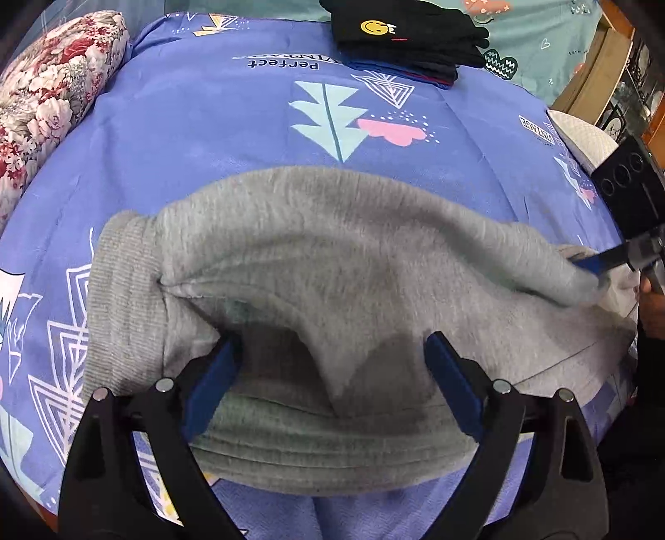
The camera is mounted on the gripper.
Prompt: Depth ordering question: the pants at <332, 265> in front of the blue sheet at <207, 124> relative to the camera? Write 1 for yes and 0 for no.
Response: 1

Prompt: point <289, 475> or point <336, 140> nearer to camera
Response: point <289, 475>

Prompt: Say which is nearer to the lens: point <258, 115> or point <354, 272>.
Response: point <354, 272>

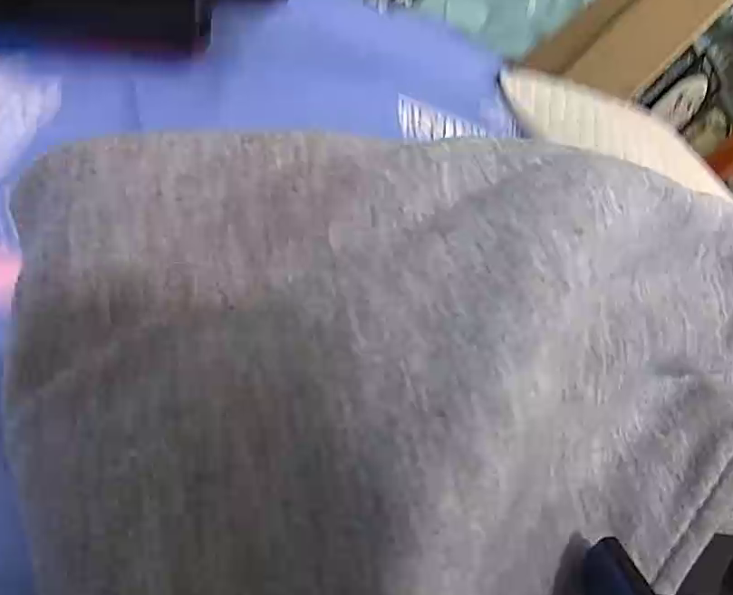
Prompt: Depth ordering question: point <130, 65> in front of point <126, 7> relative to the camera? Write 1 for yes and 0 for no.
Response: 0

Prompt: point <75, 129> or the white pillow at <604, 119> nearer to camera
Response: point <75, 129>

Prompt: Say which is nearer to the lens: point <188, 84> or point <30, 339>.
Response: point <30, 339>

